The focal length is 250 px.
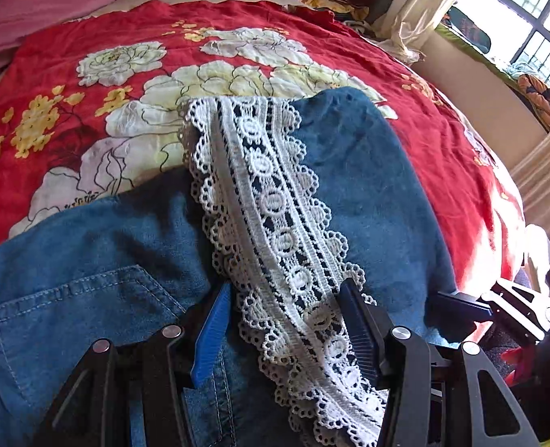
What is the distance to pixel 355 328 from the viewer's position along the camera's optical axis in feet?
0.294

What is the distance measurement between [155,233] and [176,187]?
26 millimetres

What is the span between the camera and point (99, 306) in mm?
84

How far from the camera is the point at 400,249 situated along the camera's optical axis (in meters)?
0.151

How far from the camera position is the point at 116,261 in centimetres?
9.3

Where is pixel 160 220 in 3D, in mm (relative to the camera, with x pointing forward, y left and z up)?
(104, 51, 1)

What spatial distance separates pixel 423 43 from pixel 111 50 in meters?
1.869

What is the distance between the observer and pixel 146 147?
14.9 cm

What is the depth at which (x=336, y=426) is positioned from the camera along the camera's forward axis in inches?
3.04

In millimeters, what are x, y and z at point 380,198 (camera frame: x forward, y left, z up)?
(158, -71, 17)

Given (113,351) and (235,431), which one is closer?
(113,351)

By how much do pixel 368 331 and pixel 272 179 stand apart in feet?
0.264

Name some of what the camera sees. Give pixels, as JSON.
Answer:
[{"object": "white lace strip", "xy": [269, 205]}, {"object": "back pocket", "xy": [67, 311]}, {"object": "red floral bedspread", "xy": [63, 47]}]

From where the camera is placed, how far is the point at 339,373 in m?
0.099

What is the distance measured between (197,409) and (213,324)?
4.7 cm

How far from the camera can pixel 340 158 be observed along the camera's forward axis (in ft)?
0.507

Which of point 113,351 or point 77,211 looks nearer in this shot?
point 113,351

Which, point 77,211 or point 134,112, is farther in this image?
point 134,112
